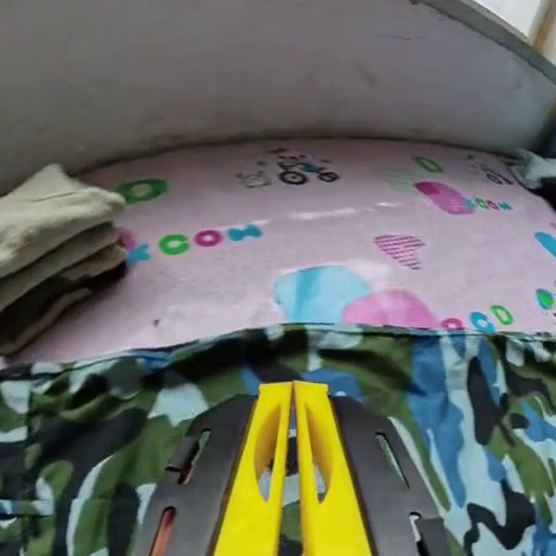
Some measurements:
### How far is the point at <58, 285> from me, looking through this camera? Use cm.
Looks like 36.1 cm.

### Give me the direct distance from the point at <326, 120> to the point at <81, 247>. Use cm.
approx 71.9 cm

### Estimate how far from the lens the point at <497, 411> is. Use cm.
The point at <497, 411> sits about 33.8 cm away.

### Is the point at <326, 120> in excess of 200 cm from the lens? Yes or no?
No

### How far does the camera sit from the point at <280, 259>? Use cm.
About 49.7 cm.

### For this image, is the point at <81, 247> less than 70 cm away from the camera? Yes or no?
Yes

